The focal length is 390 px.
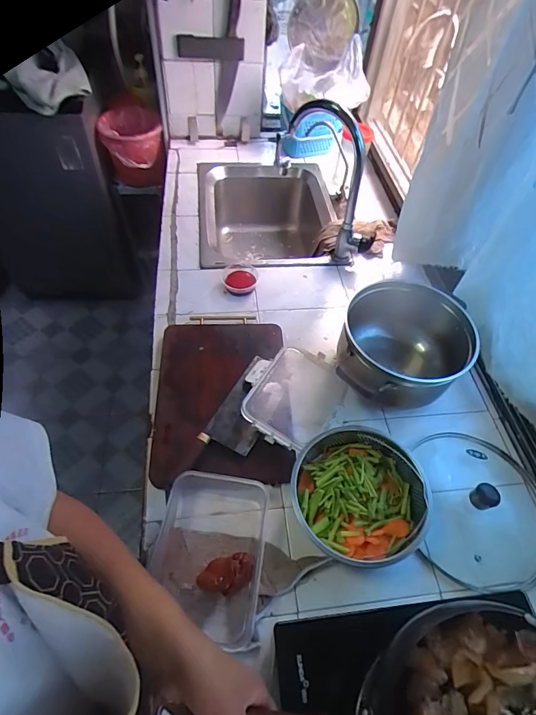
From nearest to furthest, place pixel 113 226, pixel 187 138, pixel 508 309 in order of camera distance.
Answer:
pixel 508 309, pixel 187 138, pixel 113 226

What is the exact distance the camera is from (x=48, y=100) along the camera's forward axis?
3.758ft

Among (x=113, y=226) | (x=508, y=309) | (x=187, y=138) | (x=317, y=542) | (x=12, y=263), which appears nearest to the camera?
(x=317, y=542)

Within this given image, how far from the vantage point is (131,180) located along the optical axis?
1.362 meters

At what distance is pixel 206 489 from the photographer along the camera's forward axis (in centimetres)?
66.0

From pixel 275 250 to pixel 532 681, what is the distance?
3.846 feet

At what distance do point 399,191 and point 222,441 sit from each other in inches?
36.73

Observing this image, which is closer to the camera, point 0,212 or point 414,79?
point 414,79

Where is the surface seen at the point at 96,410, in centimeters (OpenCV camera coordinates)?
(-65.1, 20.1, 149.4)

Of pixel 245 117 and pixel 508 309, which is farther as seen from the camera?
pixel 245 117

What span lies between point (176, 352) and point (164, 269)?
27.2 centimetres

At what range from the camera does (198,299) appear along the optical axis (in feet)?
2.977

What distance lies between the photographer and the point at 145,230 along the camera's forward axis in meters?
1.493

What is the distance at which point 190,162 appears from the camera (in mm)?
1247

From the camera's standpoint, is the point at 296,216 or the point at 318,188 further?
the point at 296,216

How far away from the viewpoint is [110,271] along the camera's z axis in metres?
1.681

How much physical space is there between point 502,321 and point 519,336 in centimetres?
5.4

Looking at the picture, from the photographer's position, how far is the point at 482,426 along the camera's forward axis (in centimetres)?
78.3

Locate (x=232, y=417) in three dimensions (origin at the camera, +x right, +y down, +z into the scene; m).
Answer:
(-0.065, 0.109, 0.710)

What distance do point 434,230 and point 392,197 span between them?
365mm

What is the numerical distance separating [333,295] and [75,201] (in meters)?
1.118

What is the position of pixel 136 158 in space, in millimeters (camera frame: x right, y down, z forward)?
(-433, -653, 1292)

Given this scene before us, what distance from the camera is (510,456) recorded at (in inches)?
28.72
